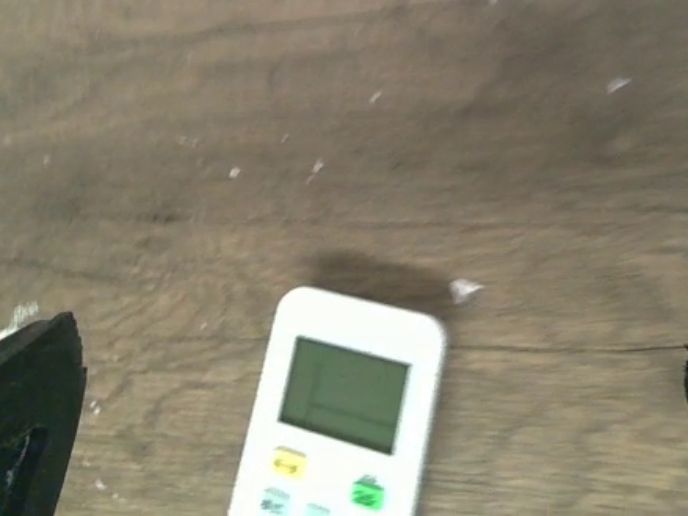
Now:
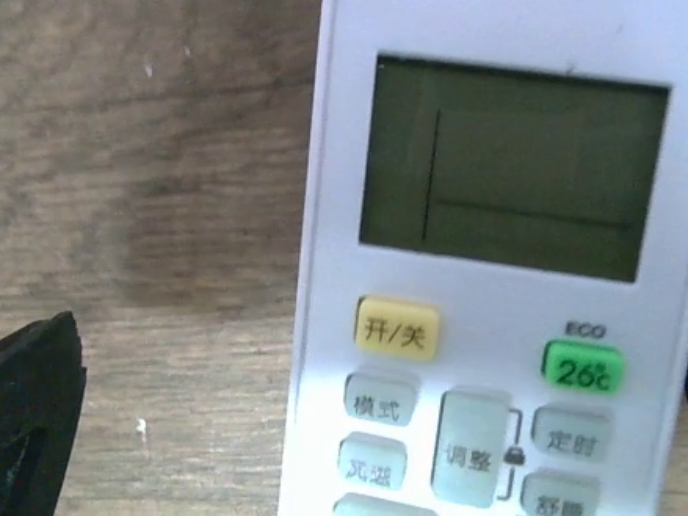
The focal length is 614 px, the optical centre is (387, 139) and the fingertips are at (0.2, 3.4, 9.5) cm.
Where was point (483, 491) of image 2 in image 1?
out of view
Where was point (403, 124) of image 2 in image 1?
[305, 368]
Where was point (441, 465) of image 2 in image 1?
out of view
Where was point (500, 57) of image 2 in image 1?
[345, 343]
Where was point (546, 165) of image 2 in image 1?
[359, 393]
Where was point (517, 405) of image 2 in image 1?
[335, 512]
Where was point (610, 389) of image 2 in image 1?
[377, 508]
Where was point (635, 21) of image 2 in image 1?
[397, 334]
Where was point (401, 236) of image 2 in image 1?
[297, 419]
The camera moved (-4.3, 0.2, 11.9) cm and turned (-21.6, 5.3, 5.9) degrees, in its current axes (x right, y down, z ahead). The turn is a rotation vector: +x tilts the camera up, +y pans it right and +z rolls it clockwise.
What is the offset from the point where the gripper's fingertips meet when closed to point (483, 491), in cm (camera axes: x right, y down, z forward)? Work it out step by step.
In image 1: out of view, so can't triangulate
Depth by eye ≈ 8.7 cm
Right of the camera = (x - centre x) * depth / focal length = (483 - 387) * 8.7 / 614 = 1.4 cm
Down from the camera = (y - centre y) * depth / focal length = (491 - 139) * 8.7 / 614 = 5.0 cm
From the fingertips = (right, down, depth) - fingertips = (1.4, 5.0, 8.7) - (0.2, 3.4, 9.5) = (1.2, 1.6, -0.8) cm
Between the fingers? maybe
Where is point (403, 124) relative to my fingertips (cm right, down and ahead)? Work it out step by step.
In image 1: (305, 368)
Lens distortion: small
Corrected for the turn = (305, 368) rotated by (21.6, -5.3, -5.9) degrees = (264, 138)
Shift in x = 264 - 403 = -139 px
Pixels from centre = 264 - 387 = -123 px
Depth = (focal length * move right - pixels from centre * move ahead) / shift = (614 * (-4.3) - (-123) * 11.9) / (-139) = (-2640.2 - (-1463.7)) / (-139) = -1176.5 / (-139) = 8.5 cm
Right of the camera = (x - centre x) * depth / focal length = (403 - 387) * 8.5 / 614 = 0.2 cm
Down from the camera = (y - centre y) * depth / focal length = (124 - 139) * 8.5 / 614 = -0.2 cm
From the fingertips = (right, down, depth) - fingertips = (0.2, -0.2, 8.5) - (0.2, 3.4, 9.5) = (0.0, -3.6, -1.0) cm
Between the fingers? no
